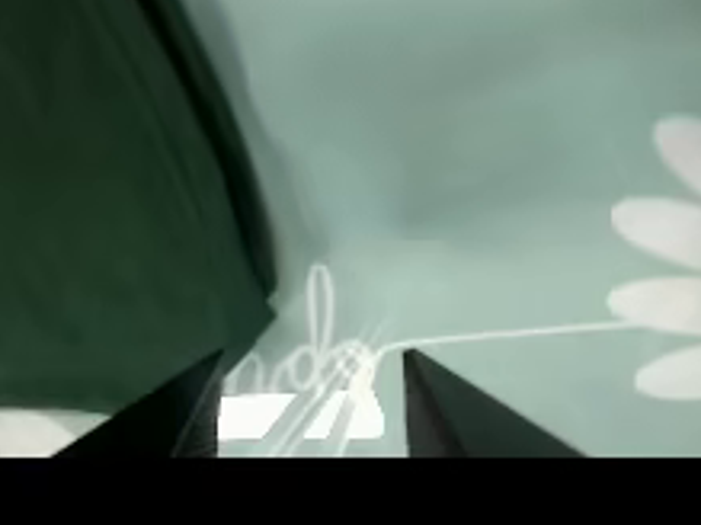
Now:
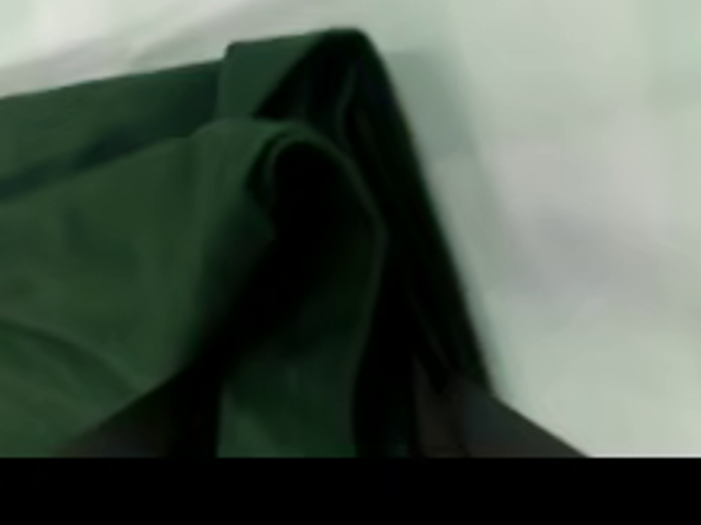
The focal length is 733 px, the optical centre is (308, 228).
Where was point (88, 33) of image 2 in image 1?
out of view
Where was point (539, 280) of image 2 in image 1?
out of view
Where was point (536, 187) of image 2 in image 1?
out of view
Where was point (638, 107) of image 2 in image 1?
out of view
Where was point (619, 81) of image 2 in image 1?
out of view
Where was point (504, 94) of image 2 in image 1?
out of view
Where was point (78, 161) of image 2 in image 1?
out of view
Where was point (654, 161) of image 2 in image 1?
out of view
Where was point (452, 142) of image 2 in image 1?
out of view
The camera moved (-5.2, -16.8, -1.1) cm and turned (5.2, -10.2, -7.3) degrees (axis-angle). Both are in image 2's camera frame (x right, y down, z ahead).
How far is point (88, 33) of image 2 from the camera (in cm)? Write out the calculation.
Same point in image 1: out of view, so can't triangulate
Depth by eye ≈ 26.1 cm
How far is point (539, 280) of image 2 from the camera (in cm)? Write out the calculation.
Same point in image 1: out of view, so can't triangulate
Depth by eye ≈ 18.0 cm
